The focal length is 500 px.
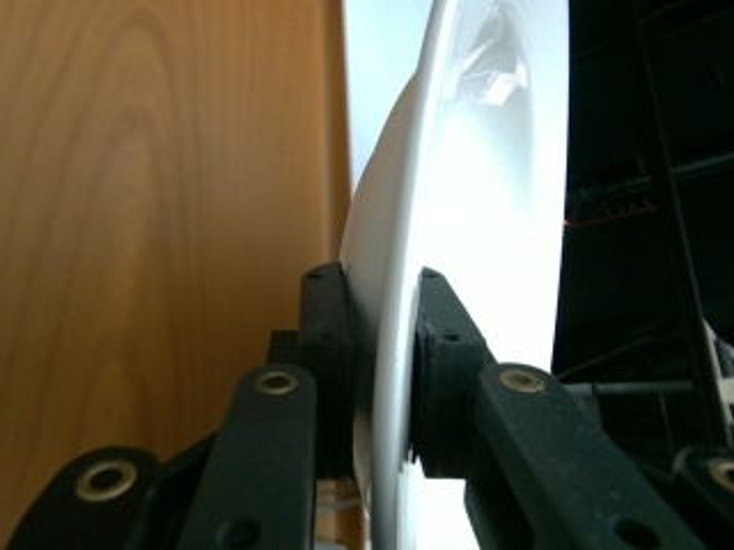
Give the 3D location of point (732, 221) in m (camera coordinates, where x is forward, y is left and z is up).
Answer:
(1.382, -0.953, 0.141)

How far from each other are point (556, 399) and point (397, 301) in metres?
0.025

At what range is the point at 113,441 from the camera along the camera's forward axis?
15.9 centimetres

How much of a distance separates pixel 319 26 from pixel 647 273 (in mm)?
1807

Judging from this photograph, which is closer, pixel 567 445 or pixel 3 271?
pixel 567 445

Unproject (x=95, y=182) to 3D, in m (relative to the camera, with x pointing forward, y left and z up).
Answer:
(0.172, 0.098, 0.034)

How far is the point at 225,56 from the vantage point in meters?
0.237

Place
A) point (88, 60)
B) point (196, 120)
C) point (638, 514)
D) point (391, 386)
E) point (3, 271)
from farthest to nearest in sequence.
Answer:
point (196, 120) → point (88, 60) → point (3, 271) → point (391, 386) → point (638, 514)

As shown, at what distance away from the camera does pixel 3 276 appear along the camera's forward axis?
5.62 inches

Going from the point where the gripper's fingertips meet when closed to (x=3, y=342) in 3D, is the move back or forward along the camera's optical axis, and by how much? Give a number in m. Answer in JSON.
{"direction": "forward", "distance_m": 0.027}

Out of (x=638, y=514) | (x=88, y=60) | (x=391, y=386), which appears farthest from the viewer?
(x=88, y=60)

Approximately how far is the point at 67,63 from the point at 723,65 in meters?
1.480

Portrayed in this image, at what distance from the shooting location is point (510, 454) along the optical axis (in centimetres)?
6.2

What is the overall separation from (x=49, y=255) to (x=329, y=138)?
17.4cm

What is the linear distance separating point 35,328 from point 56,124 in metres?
0.072

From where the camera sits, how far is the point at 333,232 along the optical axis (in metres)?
0.276

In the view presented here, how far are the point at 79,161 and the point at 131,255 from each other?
0.124ft

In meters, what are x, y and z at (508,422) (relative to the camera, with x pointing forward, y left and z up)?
(0.064, -0.018, -0.019)

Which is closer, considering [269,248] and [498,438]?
[498,438]

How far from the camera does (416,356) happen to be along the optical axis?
81 mm

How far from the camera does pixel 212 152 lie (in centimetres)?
21.8

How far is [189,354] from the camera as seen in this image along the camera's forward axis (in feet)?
0.617

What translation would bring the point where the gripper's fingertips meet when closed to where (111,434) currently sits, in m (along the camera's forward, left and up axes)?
(0.046, 0.084, -0.047)

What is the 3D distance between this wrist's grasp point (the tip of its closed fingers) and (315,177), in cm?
17.4

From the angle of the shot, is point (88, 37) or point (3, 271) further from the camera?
point (88, 37)

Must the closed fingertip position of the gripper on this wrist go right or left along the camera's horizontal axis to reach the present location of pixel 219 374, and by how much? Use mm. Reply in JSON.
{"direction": "left", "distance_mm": 59}

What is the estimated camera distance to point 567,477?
0.055 meters
